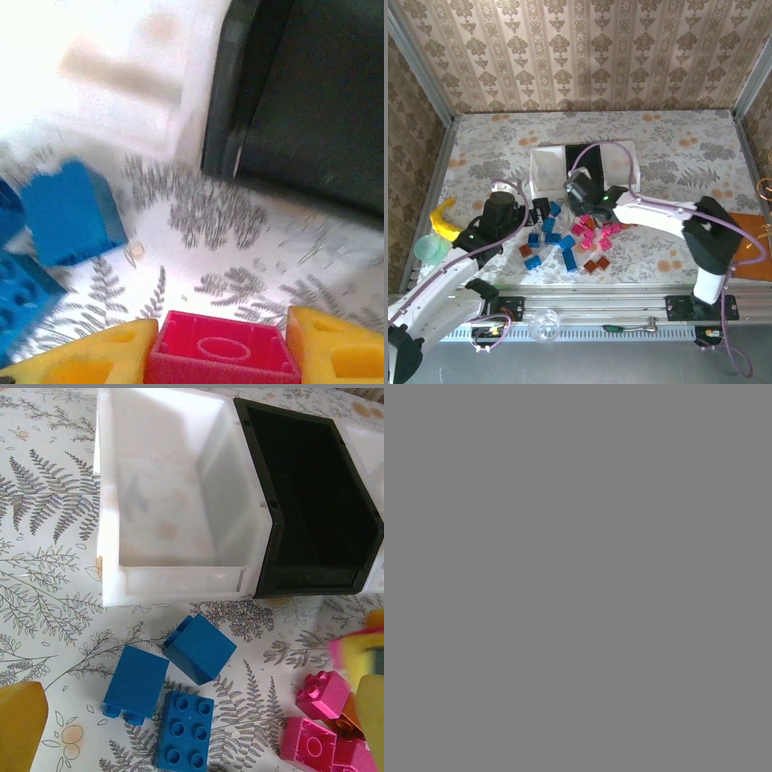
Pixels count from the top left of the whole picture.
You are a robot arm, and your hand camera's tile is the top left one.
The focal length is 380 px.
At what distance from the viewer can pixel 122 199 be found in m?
0.199

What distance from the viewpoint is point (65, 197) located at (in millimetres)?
170

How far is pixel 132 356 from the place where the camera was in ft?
0.231

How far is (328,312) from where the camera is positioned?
0.172 meters

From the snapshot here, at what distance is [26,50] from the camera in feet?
0.749

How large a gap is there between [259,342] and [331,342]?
1.8 cm

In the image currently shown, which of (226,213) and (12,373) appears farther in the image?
(226,213)

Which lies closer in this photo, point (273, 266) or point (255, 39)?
point (255, 39)

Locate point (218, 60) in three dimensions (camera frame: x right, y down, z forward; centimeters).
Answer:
(0.9, -4.6, 13.2)

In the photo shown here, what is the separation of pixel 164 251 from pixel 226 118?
0.257ft

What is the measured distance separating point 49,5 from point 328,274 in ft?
0.736

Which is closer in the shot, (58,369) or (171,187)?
(58,369)

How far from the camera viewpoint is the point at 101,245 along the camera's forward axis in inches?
6.79

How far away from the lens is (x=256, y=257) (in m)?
0.183

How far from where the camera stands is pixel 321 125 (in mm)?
188

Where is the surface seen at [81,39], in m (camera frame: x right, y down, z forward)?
(-0.065, -0.089, 0.222)

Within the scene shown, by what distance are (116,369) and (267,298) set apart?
0.123 metres
